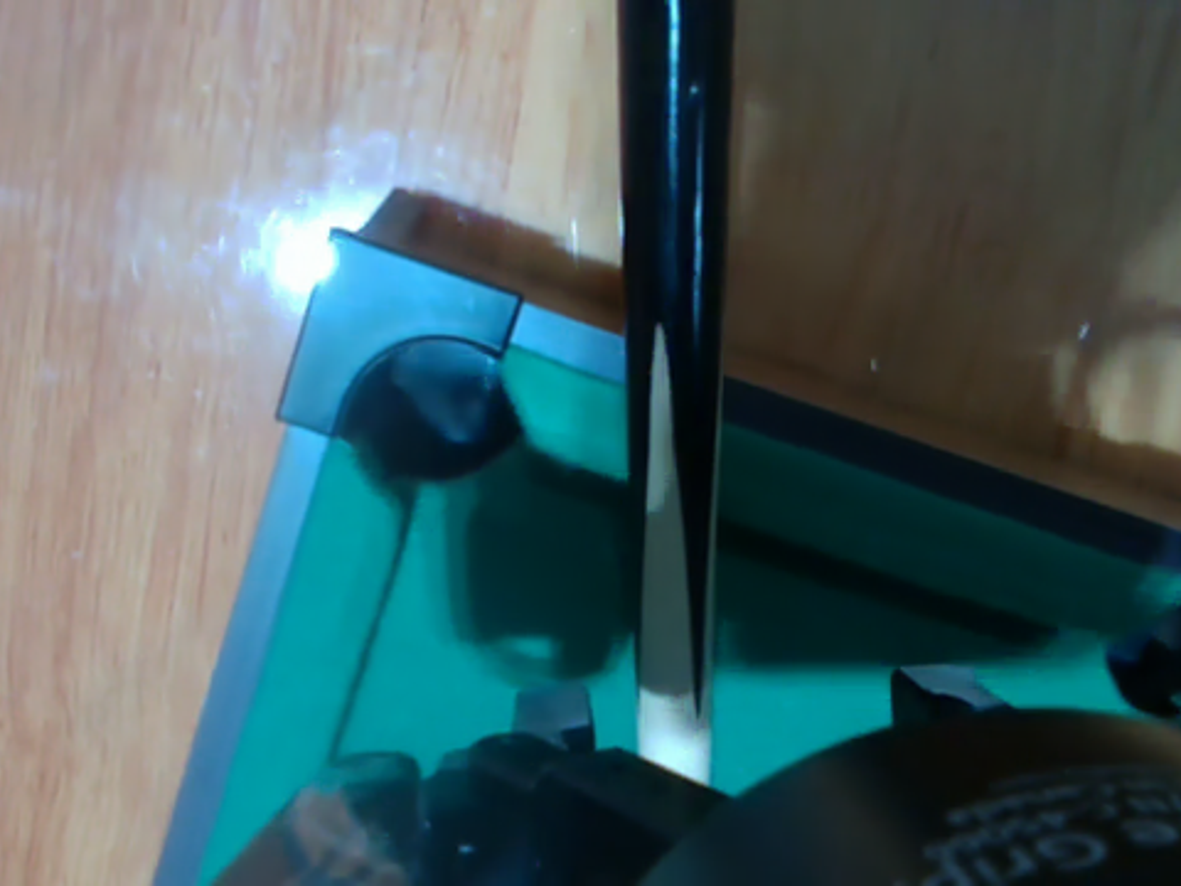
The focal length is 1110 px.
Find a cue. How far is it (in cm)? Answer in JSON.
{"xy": [692, 77], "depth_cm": 18.5}
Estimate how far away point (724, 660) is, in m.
0.252
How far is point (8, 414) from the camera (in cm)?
29.0
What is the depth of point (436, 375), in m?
0.226
